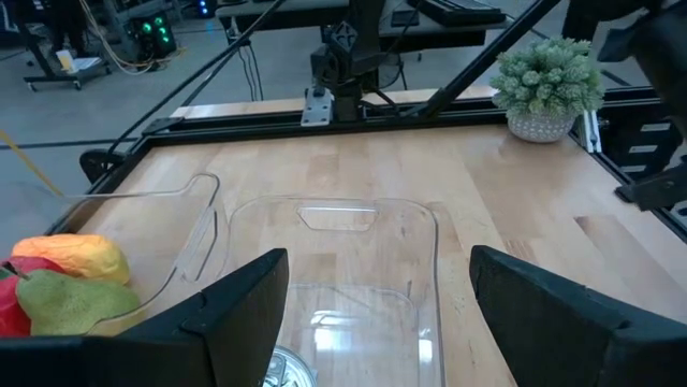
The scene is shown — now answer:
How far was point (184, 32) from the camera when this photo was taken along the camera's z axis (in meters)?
4.67

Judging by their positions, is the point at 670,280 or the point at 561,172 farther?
the point at 561,172

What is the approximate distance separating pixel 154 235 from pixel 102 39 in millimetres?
4115

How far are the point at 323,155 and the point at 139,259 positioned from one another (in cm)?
28.7

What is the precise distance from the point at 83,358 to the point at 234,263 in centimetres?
36.4

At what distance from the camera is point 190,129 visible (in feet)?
2.04

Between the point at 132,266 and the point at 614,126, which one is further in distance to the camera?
the point at 614,126

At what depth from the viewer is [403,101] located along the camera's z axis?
66.9cm

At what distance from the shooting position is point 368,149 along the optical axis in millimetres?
551

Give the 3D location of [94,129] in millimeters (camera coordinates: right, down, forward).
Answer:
(-1907, -517, 2609)

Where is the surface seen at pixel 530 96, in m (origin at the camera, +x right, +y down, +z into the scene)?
(0.255, -0.140, 0.477)

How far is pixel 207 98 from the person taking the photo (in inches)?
108.27

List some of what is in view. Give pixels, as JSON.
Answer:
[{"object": "clear container", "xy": [365, 281]}]

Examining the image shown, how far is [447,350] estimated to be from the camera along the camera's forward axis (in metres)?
0.28

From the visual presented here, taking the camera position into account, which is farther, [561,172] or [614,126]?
[614,126]

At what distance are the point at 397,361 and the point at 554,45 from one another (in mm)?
465

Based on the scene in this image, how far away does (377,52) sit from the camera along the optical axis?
1.781ft

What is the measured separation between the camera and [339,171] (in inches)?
20.06
